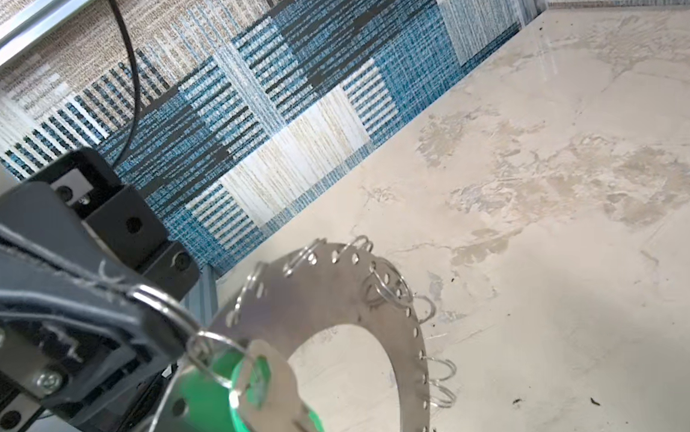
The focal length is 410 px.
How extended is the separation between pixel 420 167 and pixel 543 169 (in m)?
0.175

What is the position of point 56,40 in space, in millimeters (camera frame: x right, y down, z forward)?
(-381, -216, 565)

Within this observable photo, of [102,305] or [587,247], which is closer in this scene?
[102,305]

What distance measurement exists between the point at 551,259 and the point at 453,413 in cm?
15.1

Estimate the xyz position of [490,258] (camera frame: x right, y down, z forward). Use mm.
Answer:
(141, 39, 385)

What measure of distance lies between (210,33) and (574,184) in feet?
1.714

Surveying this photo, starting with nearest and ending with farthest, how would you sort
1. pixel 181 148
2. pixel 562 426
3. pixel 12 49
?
pixel 562 426 < pixel 12 49 < pixel 181 148

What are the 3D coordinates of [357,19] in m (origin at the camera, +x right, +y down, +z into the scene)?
(0.021, -0.294, 0.669)

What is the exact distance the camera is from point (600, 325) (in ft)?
0.937

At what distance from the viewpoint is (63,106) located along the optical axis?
59.3 centimetres

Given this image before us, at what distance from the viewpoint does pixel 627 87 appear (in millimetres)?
447

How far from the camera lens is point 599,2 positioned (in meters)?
0.609

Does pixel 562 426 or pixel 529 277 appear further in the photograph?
pixel 529 277

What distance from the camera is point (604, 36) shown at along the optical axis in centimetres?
54.2

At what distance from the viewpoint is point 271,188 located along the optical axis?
724 millimetres

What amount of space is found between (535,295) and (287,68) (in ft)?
1.641

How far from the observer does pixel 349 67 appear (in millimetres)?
692

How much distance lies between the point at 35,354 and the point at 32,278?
3.5 centimetres

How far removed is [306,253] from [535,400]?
0.765 feet

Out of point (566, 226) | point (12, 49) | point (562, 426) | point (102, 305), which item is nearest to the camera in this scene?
point (102, 305)

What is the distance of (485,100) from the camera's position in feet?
1.957

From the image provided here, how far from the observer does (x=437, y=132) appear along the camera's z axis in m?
0.611

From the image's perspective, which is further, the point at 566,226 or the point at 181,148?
the point at 181,148
